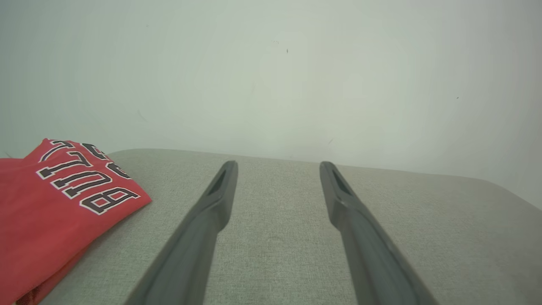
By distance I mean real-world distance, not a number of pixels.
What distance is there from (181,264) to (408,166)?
2.750 feet

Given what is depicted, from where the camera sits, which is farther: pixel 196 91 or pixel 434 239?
pixel 196 91

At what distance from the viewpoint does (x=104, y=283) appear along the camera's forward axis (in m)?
0.198

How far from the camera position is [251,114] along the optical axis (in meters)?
0.613

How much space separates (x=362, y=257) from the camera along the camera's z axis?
0.064 m

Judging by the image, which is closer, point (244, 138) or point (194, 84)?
point (194, 84)

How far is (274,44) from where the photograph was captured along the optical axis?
0.539 meters

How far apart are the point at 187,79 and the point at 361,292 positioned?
2.039 feet

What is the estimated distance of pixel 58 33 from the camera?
48.9 cm

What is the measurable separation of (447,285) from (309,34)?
0.580 metres

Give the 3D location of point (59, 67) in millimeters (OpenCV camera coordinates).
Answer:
(-573, -254, 522)

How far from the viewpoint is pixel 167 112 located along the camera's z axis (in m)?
0.594

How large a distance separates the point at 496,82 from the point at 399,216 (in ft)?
2.210

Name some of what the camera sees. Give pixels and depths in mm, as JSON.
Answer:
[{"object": "garment", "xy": [55, 203], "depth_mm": 205}]

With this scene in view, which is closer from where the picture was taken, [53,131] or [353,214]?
[353,214]

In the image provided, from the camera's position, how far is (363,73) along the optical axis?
1.919 feet

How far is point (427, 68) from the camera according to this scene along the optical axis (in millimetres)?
589

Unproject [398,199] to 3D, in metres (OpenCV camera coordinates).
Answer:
(0.242, 0.074, 0.384)
